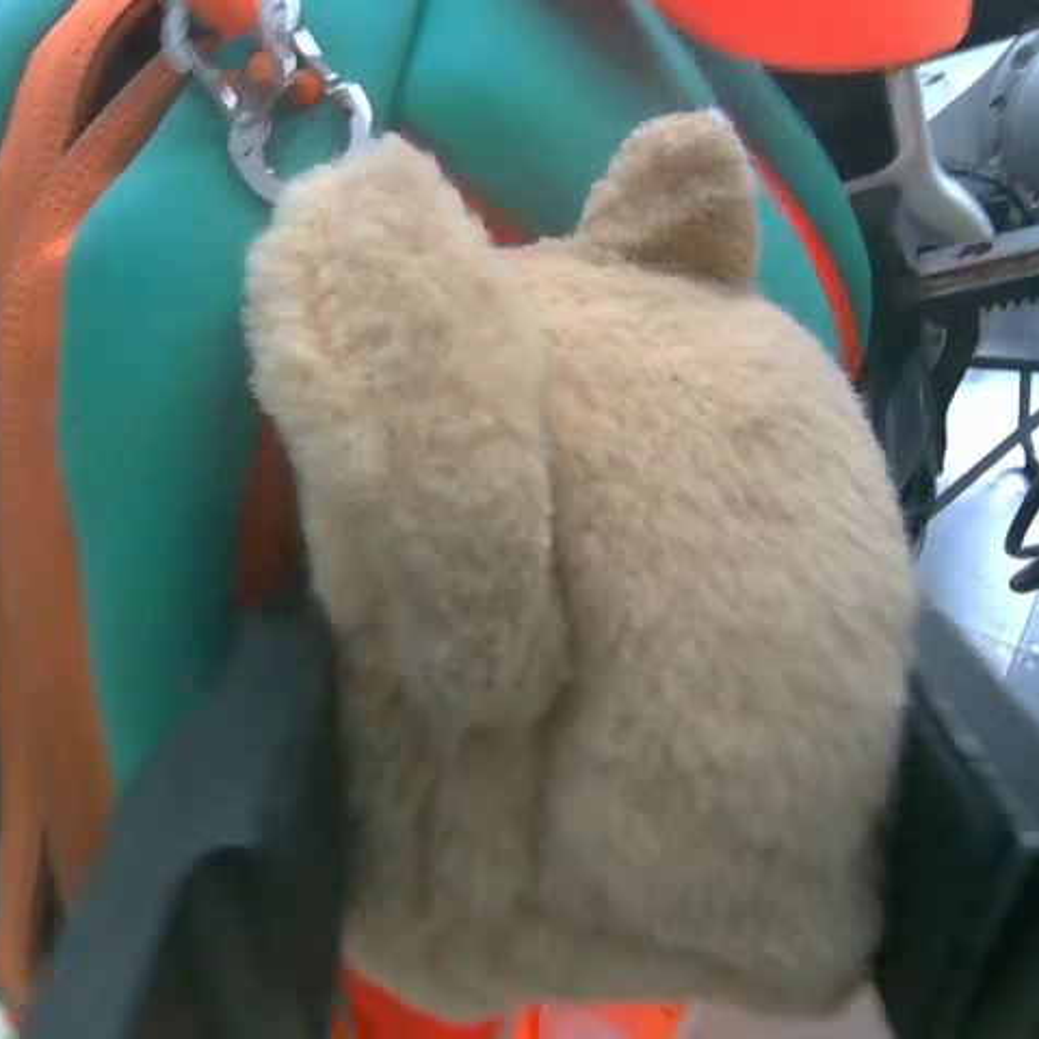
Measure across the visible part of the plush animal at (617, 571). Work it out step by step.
Actual size ≈ 5.0 cm
Endpoints: (328, 619), (900, 525)
Size in the image = sqrt((900 - 328)^2 + (619 - 525)^2) = 580 px
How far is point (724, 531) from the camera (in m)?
0.067
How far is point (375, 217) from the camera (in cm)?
6.9
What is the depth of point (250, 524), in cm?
8.6
